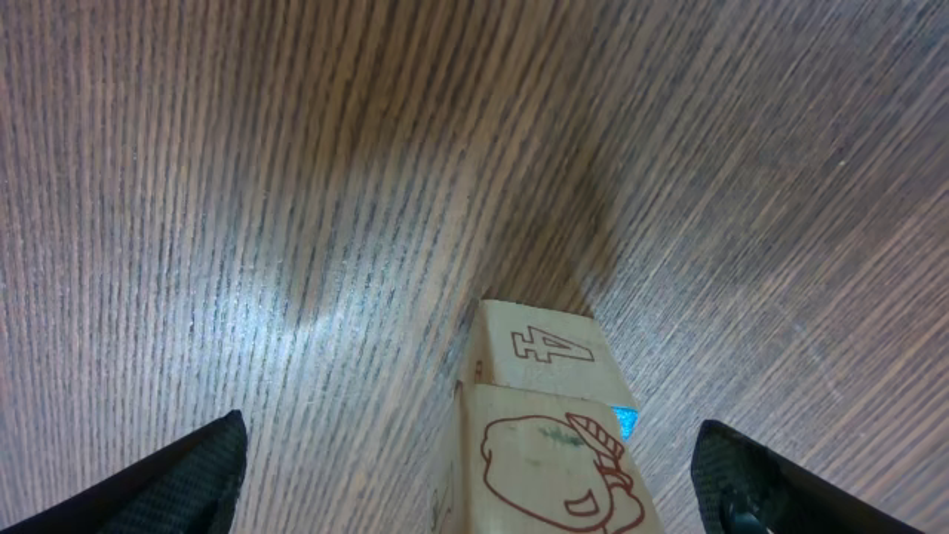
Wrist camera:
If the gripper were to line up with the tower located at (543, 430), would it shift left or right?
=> right
